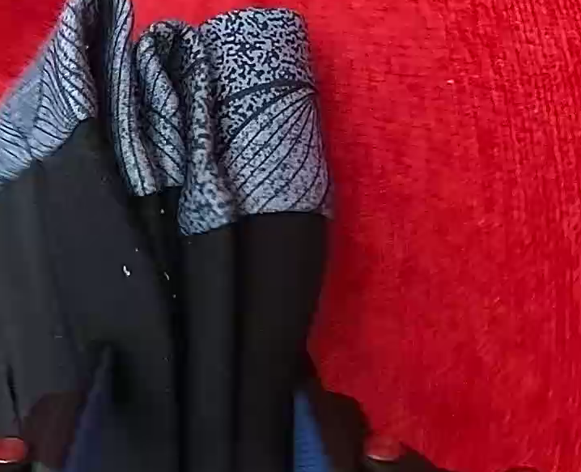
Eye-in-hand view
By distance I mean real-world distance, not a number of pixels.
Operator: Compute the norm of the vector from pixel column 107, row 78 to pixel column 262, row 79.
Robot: 3.8 centimeters
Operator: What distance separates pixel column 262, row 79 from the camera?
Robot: 11.7 centimeters
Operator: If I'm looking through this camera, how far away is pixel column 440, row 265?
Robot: 11.4 centimeters
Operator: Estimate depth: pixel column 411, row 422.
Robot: 11.7 centimeters
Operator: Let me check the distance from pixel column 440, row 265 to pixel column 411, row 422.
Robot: 4.0 centimeters
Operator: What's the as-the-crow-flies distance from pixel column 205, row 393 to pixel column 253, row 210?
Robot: 4.3 centimeters
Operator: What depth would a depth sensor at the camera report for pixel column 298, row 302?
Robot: 11.5 centimeters
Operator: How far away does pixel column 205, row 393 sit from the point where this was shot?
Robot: 10.9 centimeters
